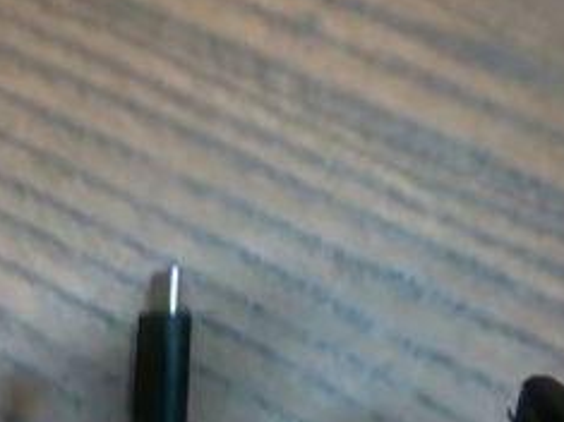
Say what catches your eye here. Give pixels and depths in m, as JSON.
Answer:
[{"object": "charger", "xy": [166, 396], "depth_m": 0.136}]

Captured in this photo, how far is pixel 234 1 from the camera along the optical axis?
0.163m

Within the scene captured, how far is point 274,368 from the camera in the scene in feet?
0.470

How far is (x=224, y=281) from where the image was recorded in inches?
5.75

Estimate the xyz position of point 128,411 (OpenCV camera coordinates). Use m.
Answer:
(-0.027, 0.034, 0.138)

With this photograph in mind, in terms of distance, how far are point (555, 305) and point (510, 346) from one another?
13 mm

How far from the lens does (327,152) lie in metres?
0.156

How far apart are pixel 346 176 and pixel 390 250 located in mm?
17

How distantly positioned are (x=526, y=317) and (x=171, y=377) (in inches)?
2.67

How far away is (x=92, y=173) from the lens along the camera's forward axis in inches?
5.83

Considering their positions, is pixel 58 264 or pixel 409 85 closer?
pixel 58 264

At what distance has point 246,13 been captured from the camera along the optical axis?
162mm

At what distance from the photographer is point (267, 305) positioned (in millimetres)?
146

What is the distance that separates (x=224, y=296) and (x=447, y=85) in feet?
0.213

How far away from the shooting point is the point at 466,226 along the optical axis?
0.512 ft

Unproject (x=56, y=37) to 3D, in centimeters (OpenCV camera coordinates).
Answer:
(-4.6, -3.6, 15.5)
